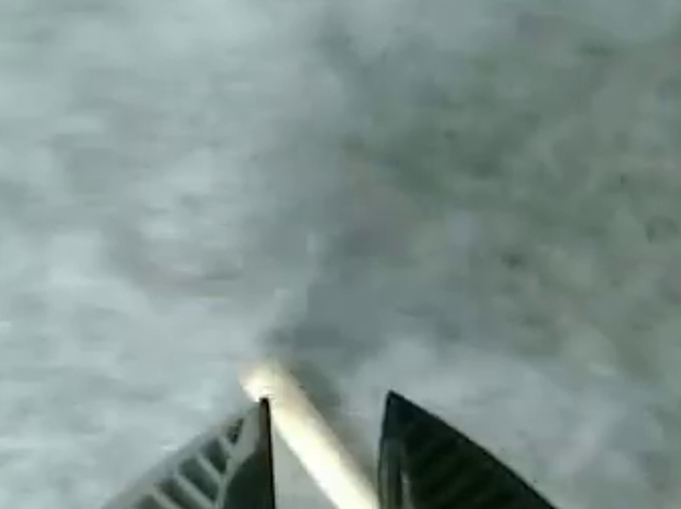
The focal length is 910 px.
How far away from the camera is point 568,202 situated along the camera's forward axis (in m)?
0.117

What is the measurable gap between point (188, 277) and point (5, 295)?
0.083 ft

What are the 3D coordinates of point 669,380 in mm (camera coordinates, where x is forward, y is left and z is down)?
(127, -47, 18)

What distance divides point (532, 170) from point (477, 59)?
15 millimetres

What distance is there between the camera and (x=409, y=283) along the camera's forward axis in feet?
0.398

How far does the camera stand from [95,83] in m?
0.115

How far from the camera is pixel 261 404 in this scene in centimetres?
12.3

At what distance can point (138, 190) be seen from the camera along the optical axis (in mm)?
119

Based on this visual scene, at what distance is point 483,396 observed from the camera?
0.128 metres

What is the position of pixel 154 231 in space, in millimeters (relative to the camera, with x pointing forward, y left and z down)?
(121, 24, -3)

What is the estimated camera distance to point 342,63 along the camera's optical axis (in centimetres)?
11.2

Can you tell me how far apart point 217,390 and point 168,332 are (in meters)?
0.011

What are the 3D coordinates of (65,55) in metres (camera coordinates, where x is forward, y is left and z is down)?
(0.114, 0.033, -0.024)

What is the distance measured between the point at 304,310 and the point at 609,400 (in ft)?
0.150

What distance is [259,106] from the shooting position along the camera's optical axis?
114 millimetres

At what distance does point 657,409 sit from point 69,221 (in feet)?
0.281

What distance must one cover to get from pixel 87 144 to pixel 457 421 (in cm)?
6.3

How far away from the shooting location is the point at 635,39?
110mm
